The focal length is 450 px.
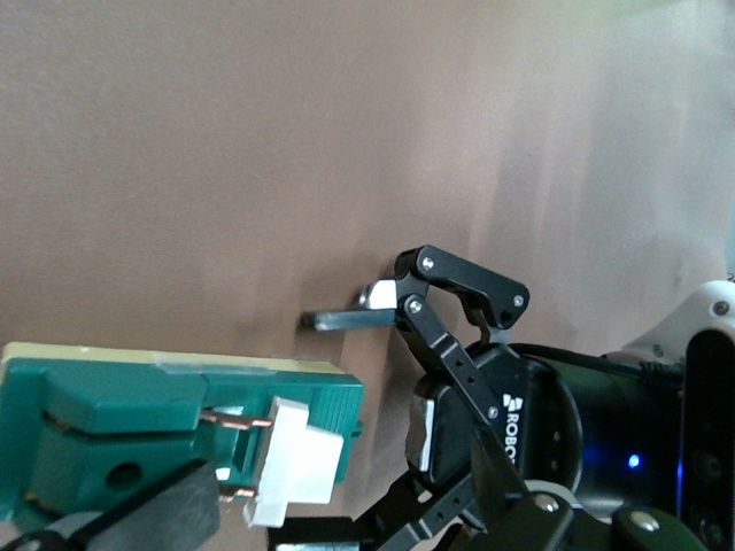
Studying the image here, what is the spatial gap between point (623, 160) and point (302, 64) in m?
0.29

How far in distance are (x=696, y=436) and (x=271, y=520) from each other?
0.16 m

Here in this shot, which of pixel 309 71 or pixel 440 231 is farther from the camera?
pixel 440 231

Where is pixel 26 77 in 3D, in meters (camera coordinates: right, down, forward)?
(-0.102, -0.060, 0.131)

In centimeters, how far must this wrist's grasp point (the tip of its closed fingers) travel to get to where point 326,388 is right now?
2.0

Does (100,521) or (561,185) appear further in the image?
(561,185)

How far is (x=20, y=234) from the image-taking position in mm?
136

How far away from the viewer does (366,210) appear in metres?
0.21

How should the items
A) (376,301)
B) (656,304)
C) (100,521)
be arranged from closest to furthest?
(100,521), (376,301), (656,304)

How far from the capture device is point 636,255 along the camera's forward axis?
0.39 m

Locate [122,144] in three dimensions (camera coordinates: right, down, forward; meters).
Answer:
(-0.083, -0.045, 0.148)

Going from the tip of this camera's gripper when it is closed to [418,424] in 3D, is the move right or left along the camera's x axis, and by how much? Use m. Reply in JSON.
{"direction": "right", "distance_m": 0.032}

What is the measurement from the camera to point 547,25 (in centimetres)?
27.2

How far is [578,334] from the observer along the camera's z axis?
1.146ft

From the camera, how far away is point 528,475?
0.19 m

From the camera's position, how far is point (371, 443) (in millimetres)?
235

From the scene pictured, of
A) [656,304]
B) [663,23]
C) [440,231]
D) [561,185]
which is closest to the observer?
[440,231]

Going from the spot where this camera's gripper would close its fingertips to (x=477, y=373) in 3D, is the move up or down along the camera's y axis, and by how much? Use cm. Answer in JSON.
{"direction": "up", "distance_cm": 1.9}

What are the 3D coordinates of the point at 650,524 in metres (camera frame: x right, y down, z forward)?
(0.059, 0.052, 0.093)

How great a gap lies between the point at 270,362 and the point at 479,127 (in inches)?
6.71

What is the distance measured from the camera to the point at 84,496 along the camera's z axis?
4.40 inches

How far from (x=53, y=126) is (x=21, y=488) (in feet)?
0.35

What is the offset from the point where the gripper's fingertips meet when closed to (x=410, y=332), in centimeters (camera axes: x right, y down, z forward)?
(2.8, -3.6, 3.2)

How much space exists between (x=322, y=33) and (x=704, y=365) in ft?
0.64

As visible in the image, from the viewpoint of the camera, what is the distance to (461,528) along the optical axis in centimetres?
19.4

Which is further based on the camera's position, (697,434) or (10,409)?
(697,434)

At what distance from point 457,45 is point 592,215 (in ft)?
0.58
